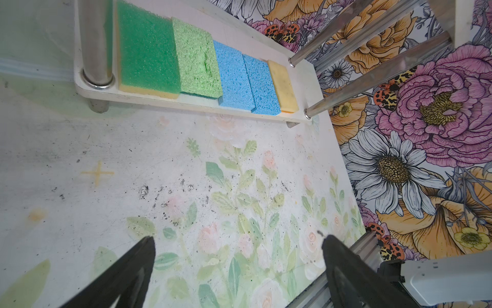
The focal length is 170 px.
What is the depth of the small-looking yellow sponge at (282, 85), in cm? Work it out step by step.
Actual size ≈ 11.9 cm
Edges: (276, 63), (290, 112)
Size in the image = √((290 - 276)² + (112 - 63)²) = 51 px
Distance from the camera = focal length · actual size / size in the image = 170 · 11.9 / 51 = 39.7 cm
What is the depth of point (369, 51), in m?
0.720
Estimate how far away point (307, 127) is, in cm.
60.0
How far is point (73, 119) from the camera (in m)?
0.226
